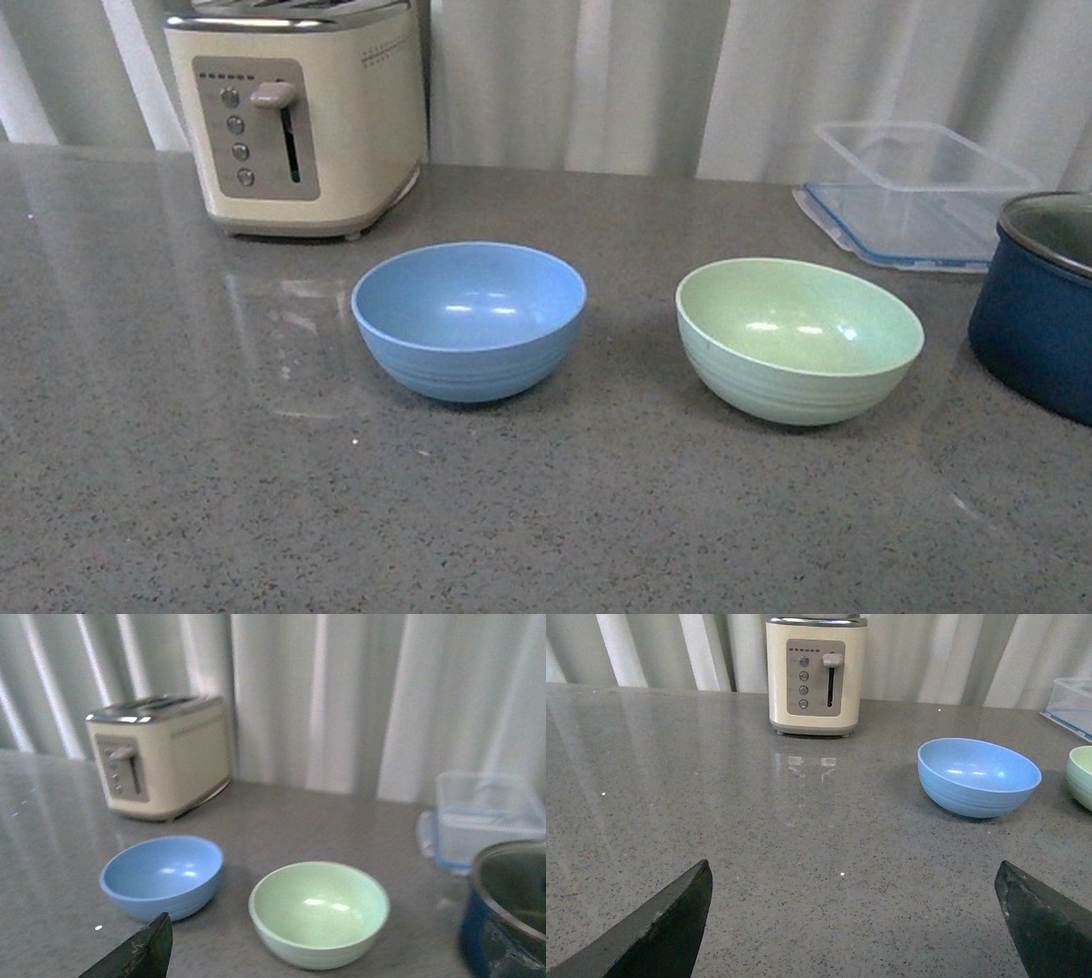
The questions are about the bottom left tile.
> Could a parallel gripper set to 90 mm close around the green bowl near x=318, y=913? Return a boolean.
False
